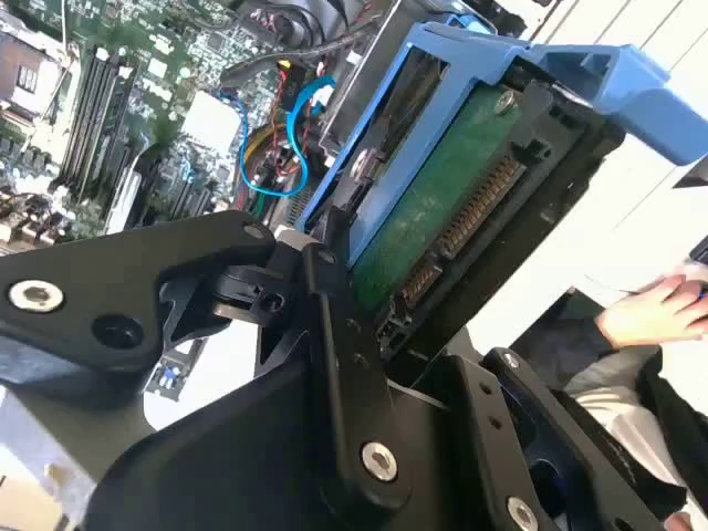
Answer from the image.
### Measure how far the surface at (250,281) and the surface at (555,20) are from each other. I need it in centimeters.
40.8 centimetres

### Which one is more distant from the lens: the surface at (47,113) or the surface at (93,439)?
The surface at (47,113)

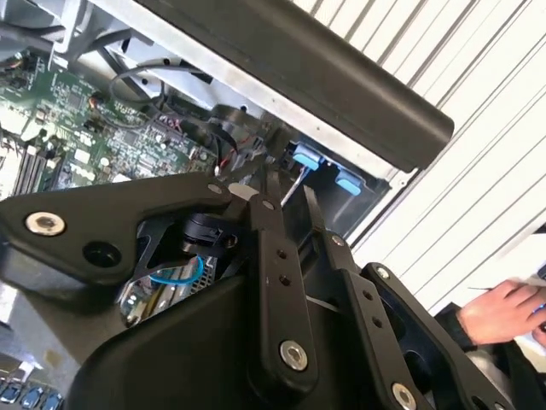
### Measure how far the surface at (41,243) and the surface at (247,84) are from each other. I need it in centimeters.
13.2 centimetres

### Which one is more distant from the lens: the surface at (64,198) or the surface at (247,84)?
The surface at (247,84)

